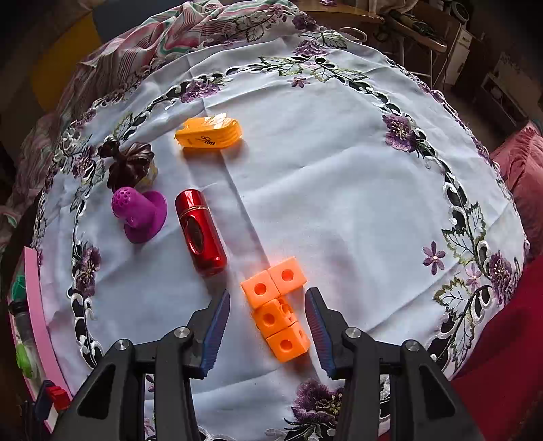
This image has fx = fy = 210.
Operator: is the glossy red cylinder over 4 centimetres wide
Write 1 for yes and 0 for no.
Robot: 0
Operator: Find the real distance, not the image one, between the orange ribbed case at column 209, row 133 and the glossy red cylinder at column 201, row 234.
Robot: 10.5 centimetres
